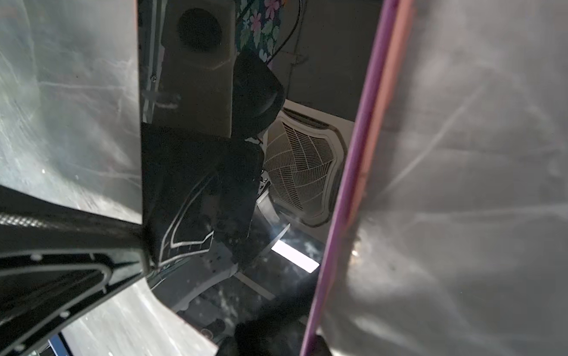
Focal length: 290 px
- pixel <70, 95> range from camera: 13.2 cm
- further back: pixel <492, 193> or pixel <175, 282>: Pixel <175, 282>
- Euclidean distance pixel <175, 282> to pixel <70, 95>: 9.7 cm
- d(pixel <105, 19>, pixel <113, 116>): 3.4 cm
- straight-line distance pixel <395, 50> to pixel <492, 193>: 3.5 cm
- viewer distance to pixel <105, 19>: 10.6 cm
